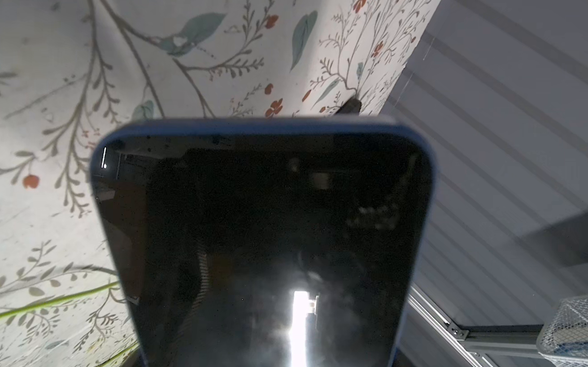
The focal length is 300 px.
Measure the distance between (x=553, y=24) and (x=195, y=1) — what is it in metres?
0.365

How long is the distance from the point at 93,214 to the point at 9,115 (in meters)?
0.063

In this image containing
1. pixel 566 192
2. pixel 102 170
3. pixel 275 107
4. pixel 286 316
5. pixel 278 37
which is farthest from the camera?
pixel 566 192

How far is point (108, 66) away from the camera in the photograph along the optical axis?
0.091 m

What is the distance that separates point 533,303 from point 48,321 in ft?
2.256

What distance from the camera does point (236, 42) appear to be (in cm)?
13.1

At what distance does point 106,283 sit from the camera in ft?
0.590

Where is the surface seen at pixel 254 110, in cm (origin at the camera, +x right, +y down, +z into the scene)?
(-2.5, -4.1, 18.2)

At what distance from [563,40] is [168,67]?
38.0 cm

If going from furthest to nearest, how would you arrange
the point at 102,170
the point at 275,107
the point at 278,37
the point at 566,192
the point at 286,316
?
the point at 566,192 > the point at 275,107 > the point at 278,37 > the point at 286,316 > the point at 102,170

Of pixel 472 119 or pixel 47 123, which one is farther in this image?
pixel 472 119

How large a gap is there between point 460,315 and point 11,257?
2.833 feet

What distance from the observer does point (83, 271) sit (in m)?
0.151

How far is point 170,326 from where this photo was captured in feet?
0.253

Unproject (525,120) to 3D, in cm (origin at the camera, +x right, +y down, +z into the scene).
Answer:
(27.1, -6.9, 39.1)

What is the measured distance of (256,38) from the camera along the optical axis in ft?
0.459

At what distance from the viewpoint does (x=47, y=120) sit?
8.6 centimetres

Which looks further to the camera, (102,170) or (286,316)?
(286,316)

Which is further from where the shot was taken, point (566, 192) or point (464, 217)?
point (464, 217)

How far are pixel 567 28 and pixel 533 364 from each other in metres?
0.631

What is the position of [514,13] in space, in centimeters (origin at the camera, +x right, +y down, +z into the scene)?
(22.1, -16.2, 33.6)

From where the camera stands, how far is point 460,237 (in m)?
0.591

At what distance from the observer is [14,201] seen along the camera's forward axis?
0.094 metres
